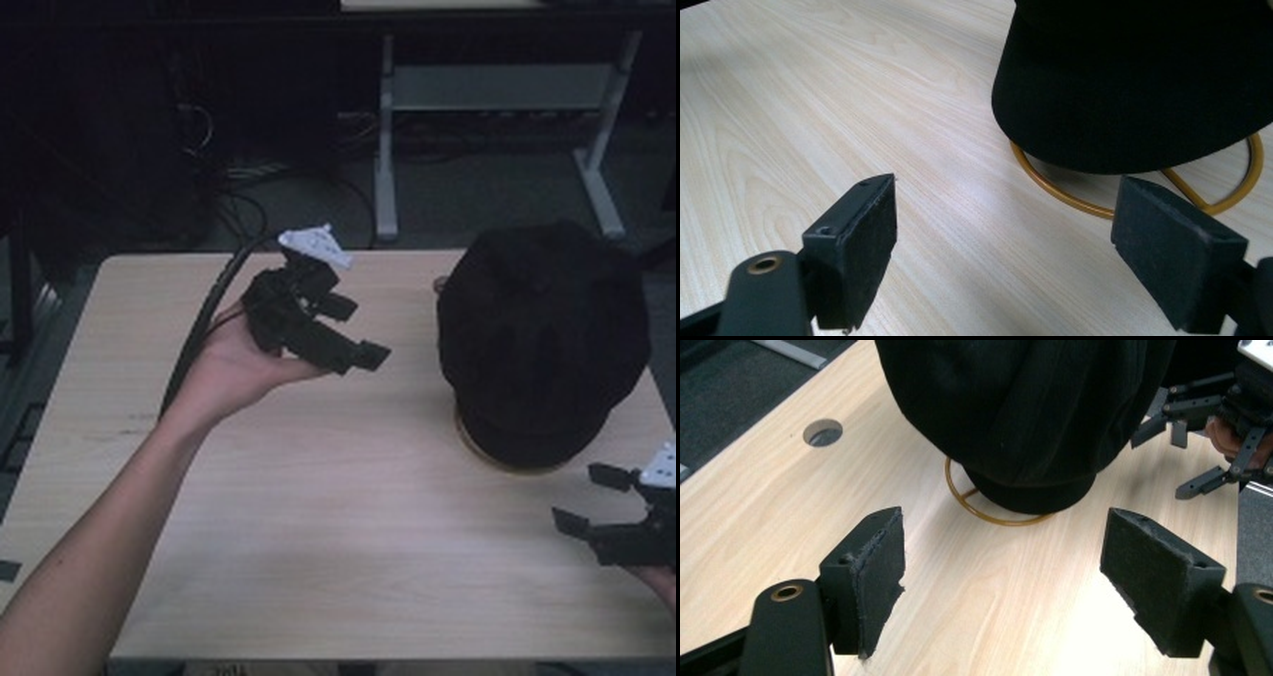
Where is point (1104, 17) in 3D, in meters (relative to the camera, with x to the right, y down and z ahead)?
(0.044, -0.051, 0.106)

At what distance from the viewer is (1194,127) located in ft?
0.347

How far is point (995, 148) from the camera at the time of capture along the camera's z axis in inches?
8.55

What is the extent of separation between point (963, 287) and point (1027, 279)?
0.107 feet

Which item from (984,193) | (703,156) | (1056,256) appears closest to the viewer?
(1056,256)

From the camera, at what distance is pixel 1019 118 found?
0.155 meters

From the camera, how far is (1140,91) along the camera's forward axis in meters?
0.111

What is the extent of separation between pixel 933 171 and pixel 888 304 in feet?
0.284

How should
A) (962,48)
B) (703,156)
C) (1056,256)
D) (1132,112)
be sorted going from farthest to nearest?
1. (962,48)
2. (703,156)
3. (1056,256)
4. (1132,112)

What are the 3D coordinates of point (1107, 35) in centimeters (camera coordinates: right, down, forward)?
(4.6, -4.7, 11.0)

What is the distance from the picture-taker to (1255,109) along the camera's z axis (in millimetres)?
97

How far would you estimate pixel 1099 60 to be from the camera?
11.6cm

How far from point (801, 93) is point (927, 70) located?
118 millimetres

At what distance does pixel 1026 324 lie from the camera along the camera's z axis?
143mm

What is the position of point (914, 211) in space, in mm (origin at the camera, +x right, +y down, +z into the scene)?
(-37, 26, 188)

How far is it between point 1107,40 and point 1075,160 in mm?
48

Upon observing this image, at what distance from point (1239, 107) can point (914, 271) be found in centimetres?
15.2

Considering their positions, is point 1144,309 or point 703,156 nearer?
point 1144,309

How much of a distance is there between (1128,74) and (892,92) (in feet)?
0.687

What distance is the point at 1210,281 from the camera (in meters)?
0.065

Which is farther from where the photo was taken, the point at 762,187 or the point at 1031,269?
the point at 762,187

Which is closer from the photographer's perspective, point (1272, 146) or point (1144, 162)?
point (1144, 162)

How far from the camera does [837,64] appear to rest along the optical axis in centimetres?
31.5
